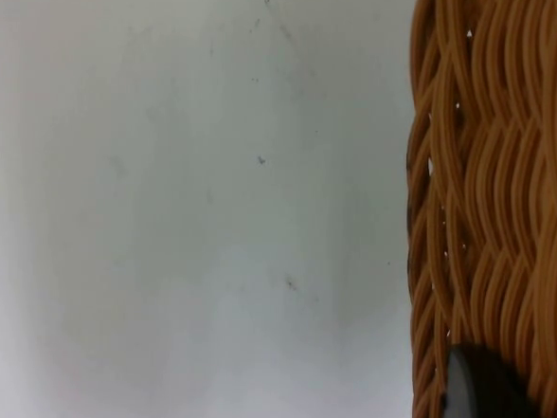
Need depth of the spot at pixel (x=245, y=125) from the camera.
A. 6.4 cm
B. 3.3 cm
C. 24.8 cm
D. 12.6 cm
C. 24.8 cm
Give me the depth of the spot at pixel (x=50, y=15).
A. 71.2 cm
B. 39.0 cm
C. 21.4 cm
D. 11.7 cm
C. 21.4 cm
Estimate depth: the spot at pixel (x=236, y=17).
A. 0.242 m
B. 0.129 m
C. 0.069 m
A. 0.242 m
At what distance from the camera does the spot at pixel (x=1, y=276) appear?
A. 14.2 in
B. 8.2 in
B. 8.2 in
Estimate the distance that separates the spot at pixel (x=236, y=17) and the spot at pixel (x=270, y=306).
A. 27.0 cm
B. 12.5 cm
B. 12.5 cm
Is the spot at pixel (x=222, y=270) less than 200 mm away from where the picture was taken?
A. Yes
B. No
B. No
